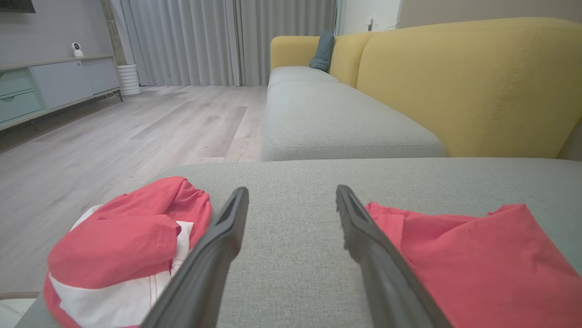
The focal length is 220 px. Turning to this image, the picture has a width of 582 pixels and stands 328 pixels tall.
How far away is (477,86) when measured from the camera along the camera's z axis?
60.6cm

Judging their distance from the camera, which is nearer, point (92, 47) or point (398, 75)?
point (398, 75)

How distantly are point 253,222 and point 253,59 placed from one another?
3.708 meters

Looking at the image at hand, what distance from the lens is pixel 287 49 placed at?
2606mm

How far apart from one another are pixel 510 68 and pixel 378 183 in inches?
20.44

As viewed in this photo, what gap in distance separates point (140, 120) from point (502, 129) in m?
2.341

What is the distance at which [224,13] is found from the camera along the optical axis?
3.117 meters

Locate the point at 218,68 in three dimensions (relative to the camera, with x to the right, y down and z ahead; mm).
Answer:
(-1127, -1656, 3463)

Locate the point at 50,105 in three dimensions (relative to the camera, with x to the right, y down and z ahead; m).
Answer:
(-1.925, -0.544, 1.673)

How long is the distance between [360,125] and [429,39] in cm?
48.4

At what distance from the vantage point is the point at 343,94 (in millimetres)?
1122

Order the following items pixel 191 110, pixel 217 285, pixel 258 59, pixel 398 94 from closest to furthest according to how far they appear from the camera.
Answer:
pixel 217 285 < pixel 398 94 < pixel 191 110 < pixel 258 59

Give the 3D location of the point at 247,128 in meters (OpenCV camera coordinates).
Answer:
(-0.345, -0.366, 1.780)

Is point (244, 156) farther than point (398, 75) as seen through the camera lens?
Yes

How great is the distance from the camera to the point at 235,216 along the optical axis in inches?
3.24

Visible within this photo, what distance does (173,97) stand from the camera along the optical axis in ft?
9.062

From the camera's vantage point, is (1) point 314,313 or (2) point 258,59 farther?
(2) point 258,59

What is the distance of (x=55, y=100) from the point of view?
1.718 meters

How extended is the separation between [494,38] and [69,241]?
0.955 metres

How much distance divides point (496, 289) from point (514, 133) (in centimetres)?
63.8

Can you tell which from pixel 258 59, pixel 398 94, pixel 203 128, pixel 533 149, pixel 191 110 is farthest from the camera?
pixel 258 59

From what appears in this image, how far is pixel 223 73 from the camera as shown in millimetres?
3494

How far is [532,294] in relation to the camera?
0.169 meters
